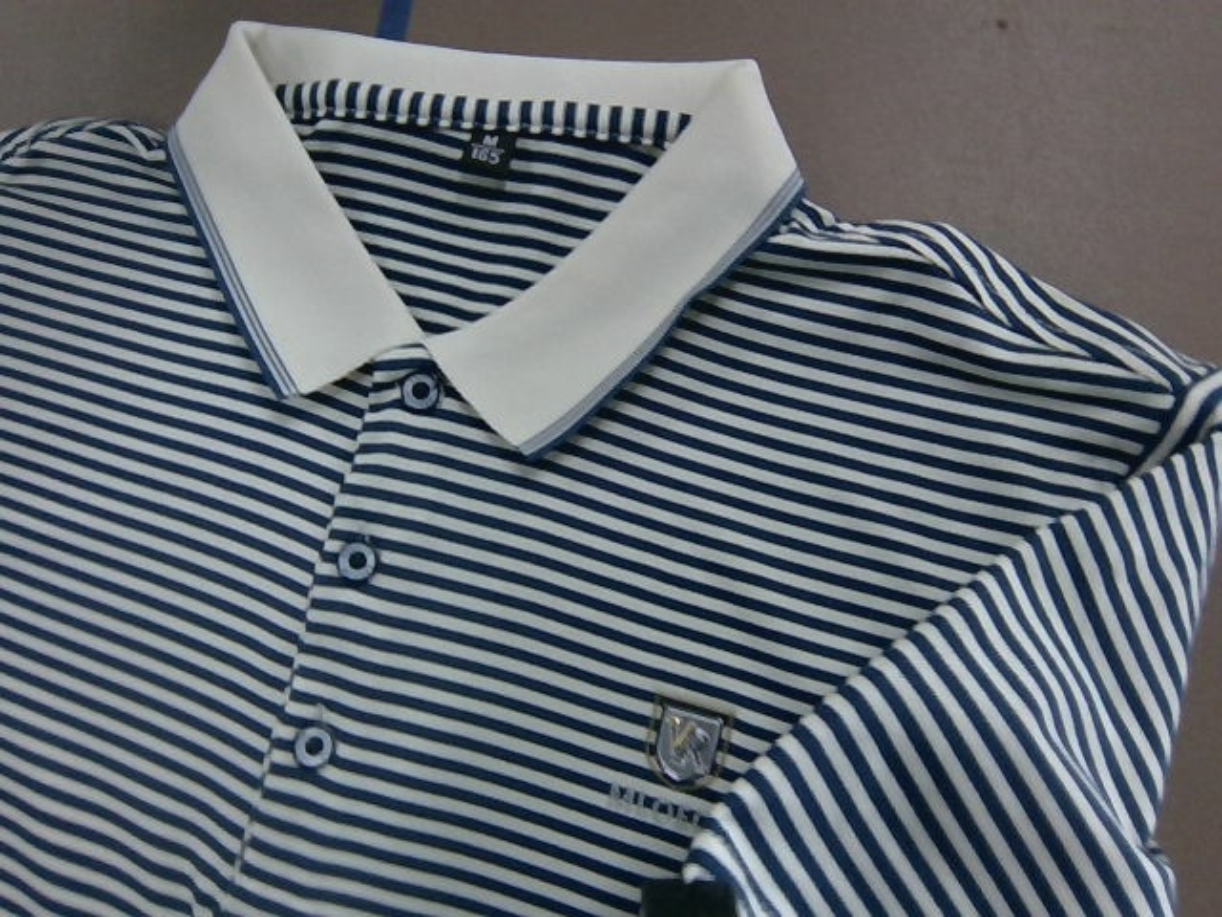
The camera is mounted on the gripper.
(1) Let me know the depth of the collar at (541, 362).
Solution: 24.7 cm
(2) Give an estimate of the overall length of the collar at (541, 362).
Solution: 15.9 cm
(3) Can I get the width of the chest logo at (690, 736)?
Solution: 2.0 cm
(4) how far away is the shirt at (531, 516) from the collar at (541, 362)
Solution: 4.3 cm
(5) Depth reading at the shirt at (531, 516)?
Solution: 24.2 cm
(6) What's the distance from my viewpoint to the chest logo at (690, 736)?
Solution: 22.4 cm
